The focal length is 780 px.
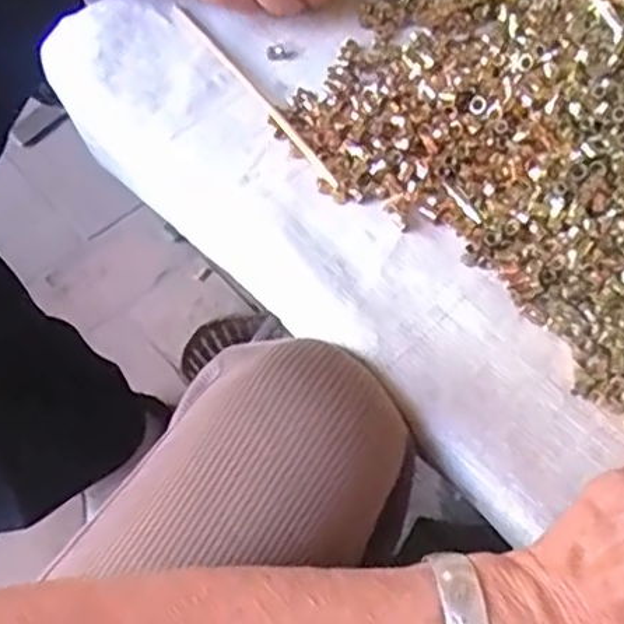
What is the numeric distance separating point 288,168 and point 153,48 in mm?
152

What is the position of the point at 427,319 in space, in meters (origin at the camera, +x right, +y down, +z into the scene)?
(0.061, 0.004, 0.415)

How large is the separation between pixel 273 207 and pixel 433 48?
165mm

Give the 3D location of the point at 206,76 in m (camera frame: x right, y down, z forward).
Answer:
(-0.071, -0.158, 0.523)

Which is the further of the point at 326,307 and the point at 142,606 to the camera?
the point at 326,307

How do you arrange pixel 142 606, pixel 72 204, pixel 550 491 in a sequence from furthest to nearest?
pixel 72 204
pixel 550 491
pixel 142 606

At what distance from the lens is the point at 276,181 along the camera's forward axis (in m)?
0.475

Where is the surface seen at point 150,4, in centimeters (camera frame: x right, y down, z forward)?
(-11.7, -22.3, 56.5)

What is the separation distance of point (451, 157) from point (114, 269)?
0.615 m

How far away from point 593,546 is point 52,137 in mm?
970

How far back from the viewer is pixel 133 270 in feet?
3.189

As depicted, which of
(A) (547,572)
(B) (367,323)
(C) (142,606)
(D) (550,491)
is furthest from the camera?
(B) (367,323)

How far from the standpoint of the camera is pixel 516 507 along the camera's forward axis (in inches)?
14.08

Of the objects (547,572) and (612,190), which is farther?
(612,190)

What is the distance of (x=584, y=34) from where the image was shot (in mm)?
472

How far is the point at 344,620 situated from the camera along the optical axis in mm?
265

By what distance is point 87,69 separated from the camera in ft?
1.723

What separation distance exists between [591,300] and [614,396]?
5.4 centimetres

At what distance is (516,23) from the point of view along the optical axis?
52.9 cm

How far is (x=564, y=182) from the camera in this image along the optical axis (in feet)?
1.404

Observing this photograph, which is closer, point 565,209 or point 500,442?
point 500,442

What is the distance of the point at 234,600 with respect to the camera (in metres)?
0.263

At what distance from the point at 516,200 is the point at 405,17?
187 mm
